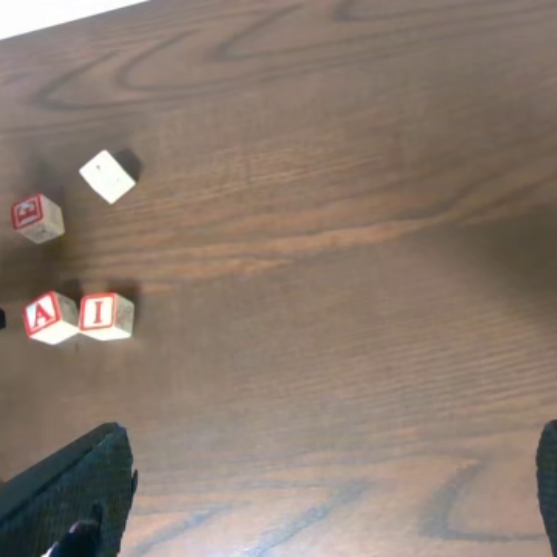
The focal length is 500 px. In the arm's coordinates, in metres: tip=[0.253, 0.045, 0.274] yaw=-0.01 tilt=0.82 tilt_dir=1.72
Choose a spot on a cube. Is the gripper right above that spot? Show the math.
Cube: pixel (48, 311)
Spot straight below the gripper: (393, 472)
Gap right in the image: about -0.272 m
Gap up in the image: about 0.119 m
Image right, in the arm's axes = (cos(yaw), sin(yaw)) = (cos(-0.01), sin(-0.01)) = (1.000, -0.010)
Image up, in the arm's axes = (-sin(yaw), cos(yaw)) = (0.010, 1.000)
Move = gap right * image right + gap up * image up = -0.272 * (1.000, -0.010) + 0.119 * (0.010, 1.000) = (-0.271, 0.122) m
Target = tip + move = (0.253, 0.045) + (-0.271, 0.122) = (-0.018, 0.167) m
Length of the move = sqrt((-0.271)^2 + 0.122^2) = 0.297 m
Lined up (within 0.02 m)? 0.297 >= 0.02, so no
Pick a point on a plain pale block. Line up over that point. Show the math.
Plain pale block: pixel (110, 180)
Spot straight below the gripper: (393, 472)
Gap right in the image: about -0.239 m
Gap up in the image: about 0.241 m
Image right, in the arm's axes = (cos(yaw), sin(yaw)) = (cos(-0.01), sin(-0.01)) = (1.000, -0.010)
Image up, in the arm's axes = (-sin(yaw), cos(yaw)) = (0.010, 1.000)
Move = gap right * image right + gap up * image up = -0.239 * (1.000, -0.010) + 0.241 * (0.010, 1.000) = (-0.237, 0.243) m
Target = tip + move = (0.253, 0.045) + (-0.237, 0.243) = (0.016, 0.288) m
Length of the move = sqrt((-0.237)^2 + 0.243^2) = 0.339 m
Lined up before moving (within 0.02 m)? 0.339 >= 0.02, so no
